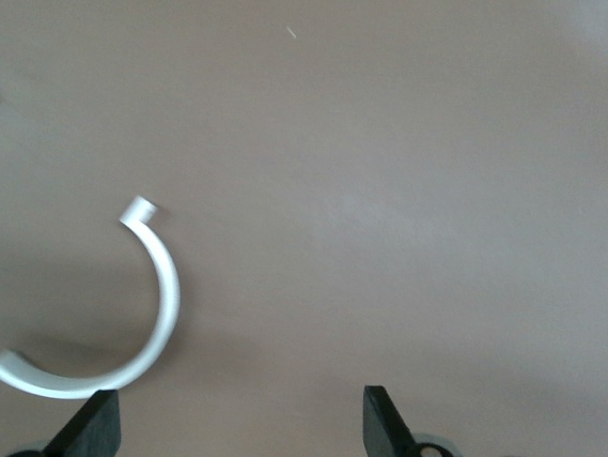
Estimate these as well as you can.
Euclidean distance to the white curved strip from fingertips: 26 centimeters.
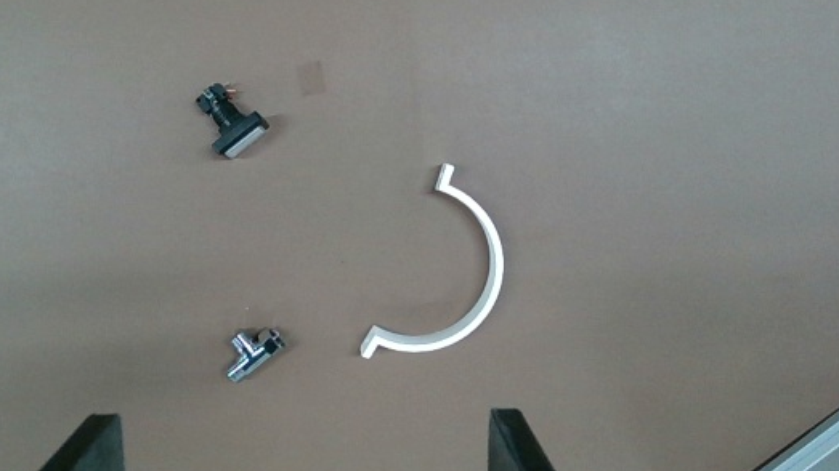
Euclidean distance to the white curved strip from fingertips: 42 centimeters.
